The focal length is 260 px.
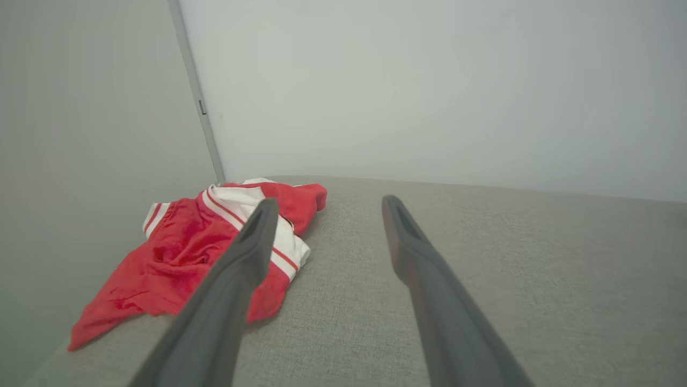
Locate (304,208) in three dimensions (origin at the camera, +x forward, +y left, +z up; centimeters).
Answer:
(32.8, 4.7, -2.8)

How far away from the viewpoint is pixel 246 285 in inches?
3.01

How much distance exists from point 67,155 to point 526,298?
2.081ft

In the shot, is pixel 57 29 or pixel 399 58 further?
pixel 399 58

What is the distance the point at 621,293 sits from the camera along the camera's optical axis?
0.789 feet

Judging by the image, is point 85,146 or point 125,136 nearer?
point 85,146

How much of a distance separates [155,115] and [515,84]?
739mm

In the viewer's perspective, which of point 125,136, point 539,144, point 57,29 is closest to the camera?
point 57,29

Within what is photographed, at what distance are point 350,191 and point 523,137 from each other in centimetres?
40.9

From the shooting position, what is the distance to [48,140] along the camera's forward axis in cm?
36.3

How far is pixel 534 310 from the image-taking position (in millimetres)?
231

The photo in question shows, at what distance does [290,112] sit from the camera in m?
0.642

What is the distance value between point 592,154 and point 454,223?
0.452 m

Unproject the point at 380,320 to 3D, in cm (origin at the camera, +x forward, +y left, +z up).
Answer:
(23.2, -3.4, -11.9)

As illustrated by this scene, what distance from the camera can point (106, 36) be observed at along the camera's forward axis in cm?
42.9

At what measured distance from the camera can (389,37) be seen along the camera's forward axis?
53.2 centimetres

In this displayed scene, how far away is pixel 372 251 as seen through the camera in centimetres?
30.8

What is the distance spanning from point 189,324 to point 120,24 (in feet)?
2.043

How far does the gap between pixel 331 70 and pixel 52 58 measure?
18.19 inches

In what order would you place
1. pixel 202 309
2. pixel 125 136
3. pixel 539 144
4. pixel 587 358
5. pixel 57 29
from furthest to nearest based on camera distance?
pixel 539 144, pixel 125 136, pixel 57 29, pixel 587 358, pixel 202 309

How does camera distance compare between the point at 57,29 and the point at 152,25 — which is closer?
the point at 57,29

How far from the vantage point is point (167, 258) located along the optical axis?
28.5 centimetres

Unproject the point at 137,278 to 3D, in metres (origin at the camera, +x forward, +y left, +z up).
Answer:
(0.266, 0.213, -0.097)
